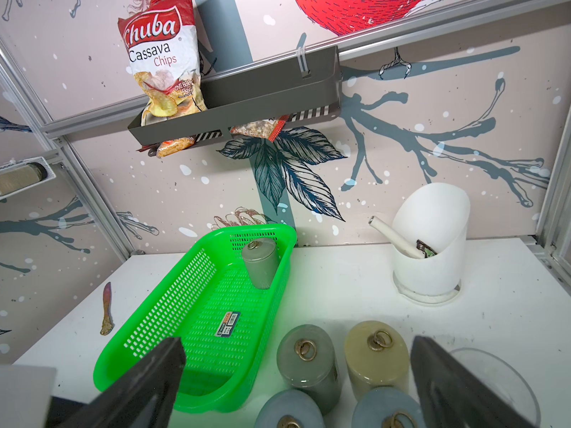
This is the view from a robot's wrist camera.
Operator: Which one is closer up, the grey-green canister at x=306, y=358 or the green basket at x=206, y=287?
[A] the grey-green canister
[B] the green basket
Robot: A
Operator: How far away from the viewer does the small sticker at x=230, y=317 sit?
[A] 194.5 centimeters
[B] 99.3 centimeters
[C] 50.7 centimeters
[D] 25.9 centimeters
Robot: C
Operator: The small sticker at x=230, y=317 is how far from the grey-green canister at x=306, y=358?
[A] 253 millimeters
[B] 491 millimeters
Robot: A
